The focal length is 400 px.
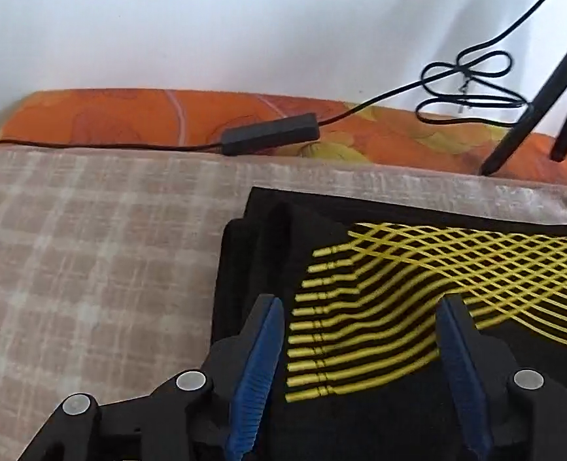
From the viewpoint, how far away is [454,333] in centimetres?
9.3

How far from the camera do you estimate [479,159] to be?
300 mm

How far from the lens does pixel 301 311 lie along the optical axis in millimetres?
187

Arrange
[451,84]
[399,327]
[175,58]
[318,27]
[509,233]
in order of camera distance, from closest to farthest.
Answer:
1. [399,327]
2. [509,233]
3. [451,84]
4. [318,27]
5. [175,58]

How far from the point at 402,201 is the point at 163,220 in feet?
0.49

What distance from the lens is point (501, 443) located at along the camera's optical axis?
6.0cm

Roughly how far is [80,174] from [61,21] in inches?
6.03

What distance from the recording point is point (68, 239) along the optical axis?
0.726 ft

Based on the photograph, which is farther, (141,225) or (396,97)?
(396,97)

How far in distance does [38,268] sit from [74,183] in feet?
0.23

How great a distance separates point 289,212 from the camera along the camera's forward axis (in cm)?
22.2

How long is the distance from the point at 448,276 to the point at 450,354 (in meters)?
0.11

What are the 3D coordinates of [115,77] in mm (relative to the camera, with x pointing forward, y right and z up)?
(329, -160, 134)

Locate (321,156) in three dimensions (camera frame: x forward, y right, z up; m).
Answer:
(0.285, 0.027, 0.053)

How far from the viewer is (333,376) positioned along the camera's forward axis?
0.549 feet

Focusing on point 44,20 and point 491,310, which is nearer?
point 491,310

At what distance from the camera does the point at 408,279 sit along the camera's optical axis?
19.6 cm

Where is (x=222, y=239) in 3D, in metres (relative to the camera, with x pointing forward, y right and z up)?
(0.221, -0.034, -0.005)

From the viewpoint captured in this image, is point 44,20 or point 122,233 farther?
point 44,20

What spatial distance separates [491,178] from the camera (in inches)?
10.96

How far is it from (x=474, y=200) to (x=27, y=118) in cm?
38.5

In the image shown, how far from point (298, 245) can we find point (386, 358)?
73 mm

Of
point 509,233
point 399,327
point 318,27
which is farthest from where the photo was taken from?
point 318,27
